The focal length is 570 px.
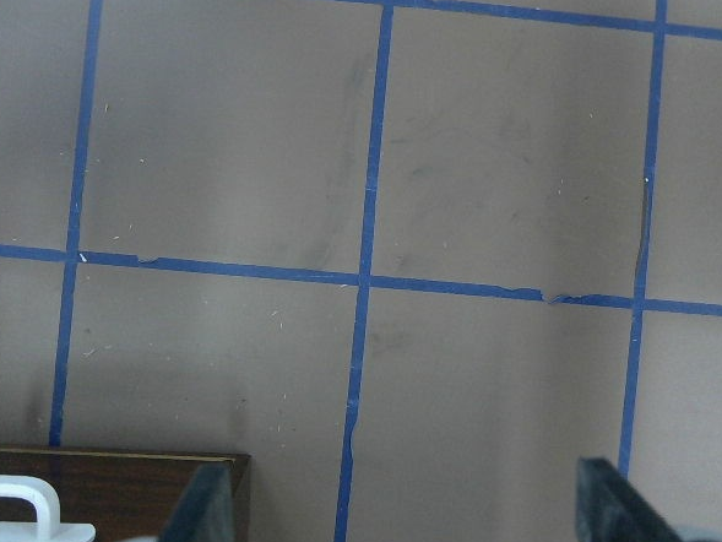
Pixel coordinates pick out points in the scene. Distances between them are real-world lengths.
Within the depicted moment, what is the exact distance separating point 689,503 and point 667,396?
96 millimetres

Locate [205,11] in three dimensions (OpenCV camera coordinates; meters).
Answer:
(-0.130, -0.216, 0.470)

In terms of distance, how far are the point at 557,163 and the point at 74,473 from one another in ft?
1.504

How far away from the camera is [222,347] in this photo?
0.476 meters

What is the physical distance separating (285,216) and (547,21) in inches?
10.96

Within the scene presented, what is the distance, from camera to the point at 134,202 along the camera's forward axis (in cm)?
47.1

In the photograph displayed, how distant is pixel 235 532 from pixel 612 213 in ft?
1.373

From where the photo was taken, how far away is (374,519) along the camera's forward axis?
0.484m

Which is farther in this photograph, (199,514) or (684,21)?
(684,21)

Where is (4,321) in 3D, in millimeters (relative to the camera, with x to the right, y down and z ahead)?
(-295, 42, 467)

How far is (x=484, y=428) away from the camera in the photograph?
0.488 metres

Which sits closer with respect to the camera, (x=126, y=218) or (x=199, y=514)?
(x=199, y=514)

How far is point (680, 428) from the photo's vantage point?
49.6 centimetres

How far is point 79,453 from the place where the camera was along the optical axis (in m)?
0.449

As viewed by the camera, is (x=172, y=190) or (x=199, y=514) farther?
(x=172, y=190)

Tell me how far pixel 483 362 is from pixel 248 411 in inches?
8.00

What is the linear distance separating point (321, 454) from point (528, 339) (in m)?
0.201

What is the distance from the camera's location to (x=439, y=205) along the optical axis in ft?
1.584

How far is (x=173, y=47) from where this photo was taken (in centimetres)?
47.0

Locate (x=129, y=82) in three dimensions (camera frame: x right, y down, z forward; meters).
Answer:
(-0.192, -0.156, 0.469)

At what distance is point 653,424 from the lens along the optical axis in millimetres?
495
